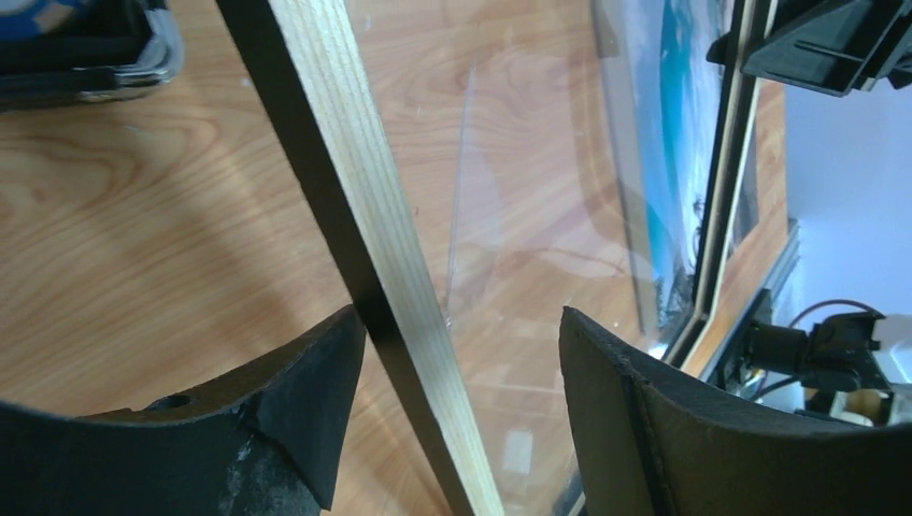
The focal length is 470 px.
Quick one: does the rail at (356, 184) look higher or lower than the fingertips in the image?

In the image, the rail at (356, 184) appears higher than the fingertips.

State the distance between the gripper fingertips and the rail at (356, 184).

Looks like 6.2 centimeters.

